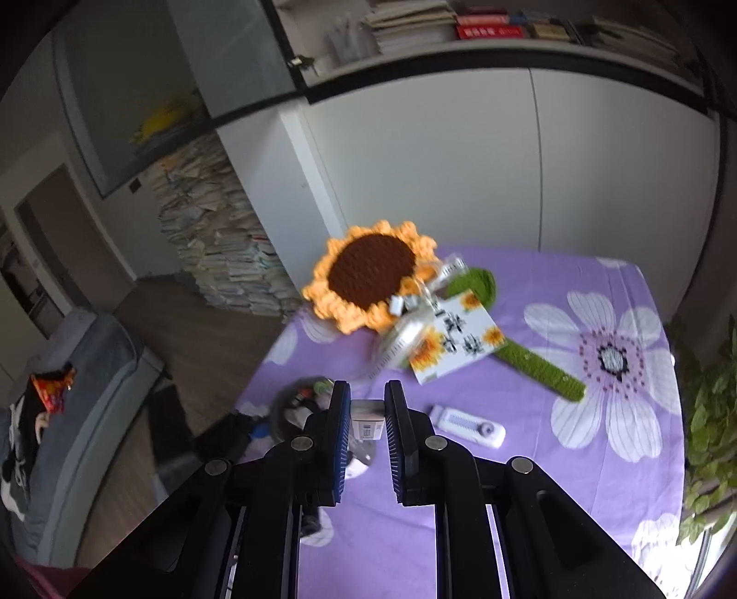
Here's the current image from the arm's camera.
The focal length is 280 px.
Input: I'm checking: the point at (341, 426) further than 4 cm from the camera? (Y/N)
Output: Y.
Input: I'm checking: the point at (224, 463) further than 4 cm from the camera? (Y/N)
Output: Y.
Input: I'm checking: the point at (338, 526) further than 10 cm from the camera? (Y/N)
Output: Y.
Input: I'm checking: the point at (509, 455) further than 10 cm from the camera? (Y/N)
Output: Y.
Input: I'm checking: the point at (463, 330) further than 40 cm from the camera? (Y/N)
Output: N.
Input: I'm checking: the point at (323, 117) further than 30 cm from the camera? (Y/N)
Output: Y.
